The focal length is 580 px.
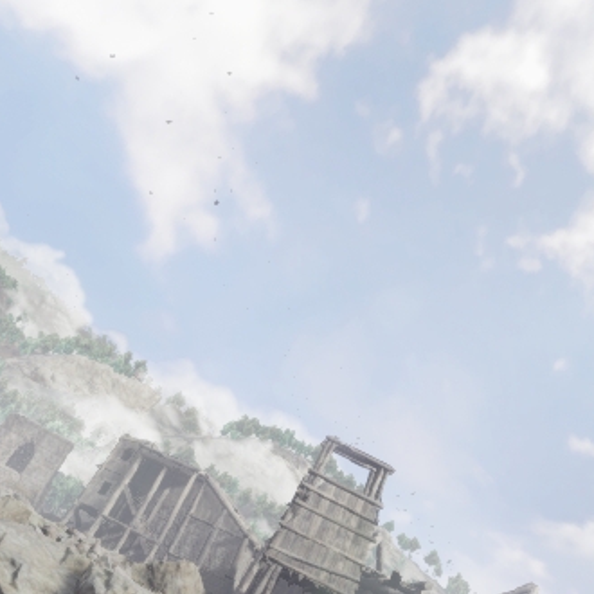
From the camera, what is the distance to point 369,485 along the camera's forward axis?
86.1 ft

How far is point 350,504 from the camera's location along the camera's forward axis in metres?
22.9

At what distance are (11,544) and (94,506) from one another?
27.7 meters

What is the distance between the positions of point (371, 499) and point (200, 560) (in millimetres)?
21259

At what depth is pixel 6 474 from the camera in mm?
49975

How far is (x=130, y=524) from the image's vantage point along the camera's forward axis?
39082 millimetres

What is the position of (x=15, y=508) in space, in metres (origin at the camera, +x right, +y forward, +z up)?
(-8.15, 16.76, -6.39)

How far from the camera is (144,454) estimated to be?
42.3 metres

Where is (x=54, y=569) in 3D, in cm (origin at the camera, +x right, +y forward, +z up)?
(-634, 1499, -739)

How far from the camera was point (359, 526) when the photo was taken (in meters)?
22.4

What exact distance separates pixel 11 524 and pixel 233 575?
85.3 feet

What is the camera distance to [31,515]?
61.0 ft

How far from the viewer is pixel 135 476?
4642 centimetres

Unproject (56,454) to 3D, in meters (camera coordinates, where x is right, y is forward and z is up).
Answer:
(-21.33, 51.74, -14.81)

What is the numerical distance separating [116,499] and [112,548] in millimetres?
3411

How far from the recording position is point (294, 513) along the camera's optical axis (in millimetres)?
22384
